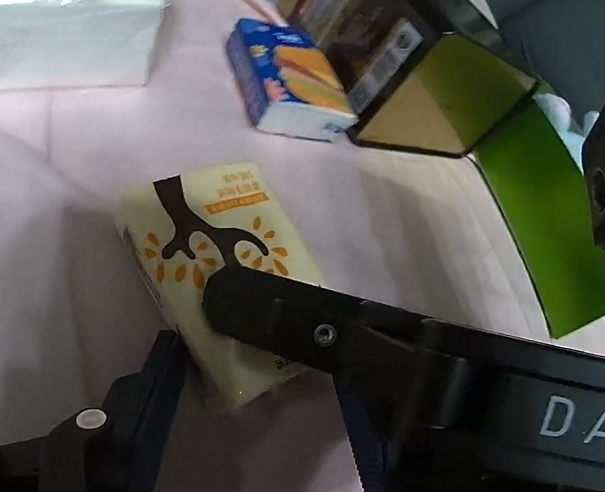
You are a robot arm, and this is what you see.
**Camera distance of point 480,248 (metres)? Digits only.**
0.249

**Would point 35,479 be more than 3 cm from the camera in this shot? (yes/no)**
Yes.

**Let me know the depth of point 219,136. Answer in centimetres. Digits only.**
18.4

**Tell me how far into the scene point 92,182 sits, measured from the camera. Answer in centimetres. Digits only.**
14.0

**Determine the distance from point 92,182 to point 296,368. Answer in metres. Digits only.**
0.101

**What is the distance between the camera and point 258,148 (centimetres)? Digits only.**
19.3

